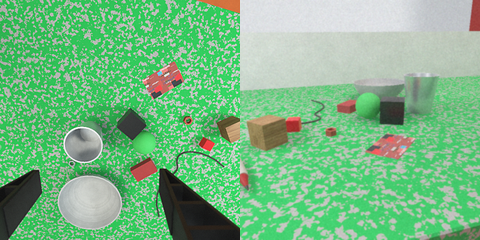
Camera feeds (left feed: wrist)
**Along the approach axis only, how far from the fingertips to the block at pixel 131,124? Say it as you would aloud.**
thirty centimetres

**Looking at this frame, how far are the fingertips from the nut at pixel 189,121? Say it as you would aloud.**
thirty-nine centimetres

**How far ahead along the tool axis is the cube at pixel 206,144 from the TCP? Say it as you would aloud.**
thirty-three centimetres

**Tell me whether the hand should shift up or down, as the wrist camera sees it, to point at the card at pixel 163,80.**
up

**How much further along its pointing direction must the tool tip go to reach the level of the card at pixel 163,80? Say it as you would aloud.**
thirty-five centimetres

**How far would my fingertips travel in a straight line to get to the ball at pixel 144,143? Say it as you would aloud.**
thirty-two centimetres

